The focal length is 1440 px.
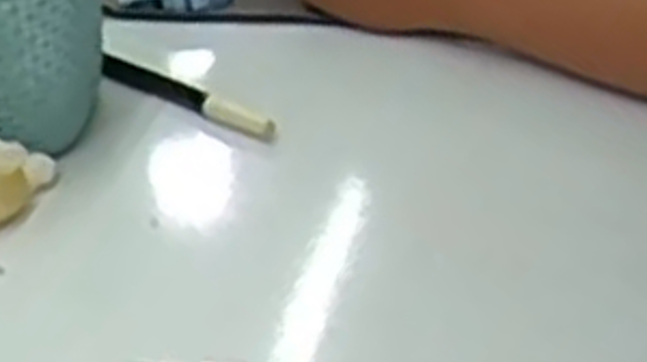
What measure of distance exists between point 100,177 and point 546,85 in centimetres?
21.0

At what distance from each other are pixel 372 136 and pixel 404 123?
0.051 feet

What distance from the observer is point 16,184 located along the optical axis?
0.56 meters

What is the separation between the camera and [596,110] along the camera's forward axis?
24.53 inches

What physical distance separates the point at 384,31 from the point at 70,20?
0.18m

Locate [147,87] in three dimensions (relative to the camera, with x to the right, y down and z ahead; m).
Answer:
(-0.080, -0.043, 0.653)

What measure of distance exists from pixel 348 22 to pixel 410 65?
56mm

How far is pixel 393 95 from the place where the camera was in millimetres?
653

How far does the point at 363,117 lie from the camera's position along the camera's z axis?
0.65 meters

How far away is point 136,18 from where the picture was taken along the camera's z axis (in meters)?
0.73

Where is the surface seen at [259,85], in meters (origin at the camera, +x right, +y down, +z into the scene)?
(-0.030, -0.046, 0.680)

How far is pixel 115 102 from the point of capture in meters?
0.66

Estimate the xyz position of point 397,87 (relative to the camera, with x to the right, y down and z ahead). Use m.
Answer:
(0.034, -0.043, 0.657)

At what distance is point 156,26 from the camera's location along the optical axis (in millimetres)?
721

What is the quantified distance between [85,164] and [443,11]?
0.597 feet

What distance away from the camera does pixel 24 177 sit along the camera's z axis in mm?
562

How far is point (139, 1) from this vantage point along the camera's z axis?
2.406 ft
